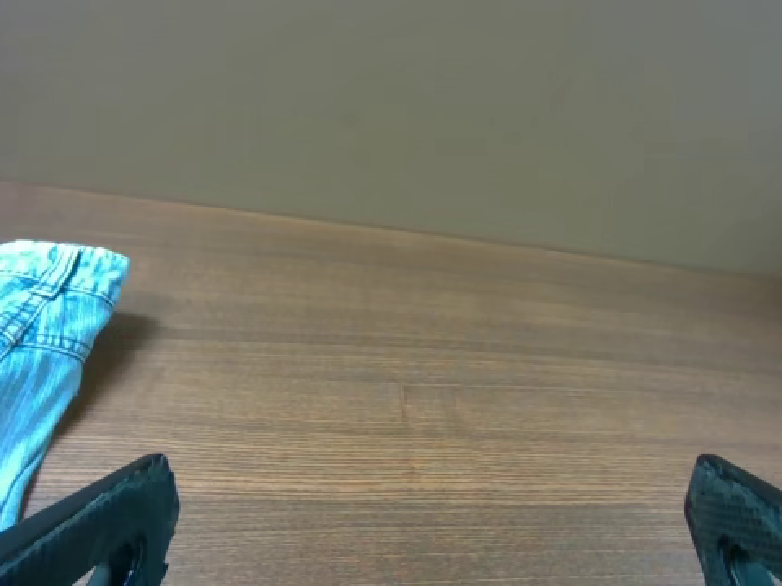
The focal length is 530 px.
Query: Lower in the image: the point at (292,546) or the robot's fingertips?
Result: the point at (292,546)
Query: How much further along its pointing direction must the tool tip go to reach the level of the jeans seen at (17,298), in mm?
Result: roughly 197 millimetres
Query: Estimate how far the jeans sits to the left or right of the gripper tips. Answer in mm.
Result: left by 240 millimetres
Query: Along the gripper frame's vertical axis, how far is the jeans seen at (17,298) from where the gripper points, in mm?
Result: down by 62 millimetres
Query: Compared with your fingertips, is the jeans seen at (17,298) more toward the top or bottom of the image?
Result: top
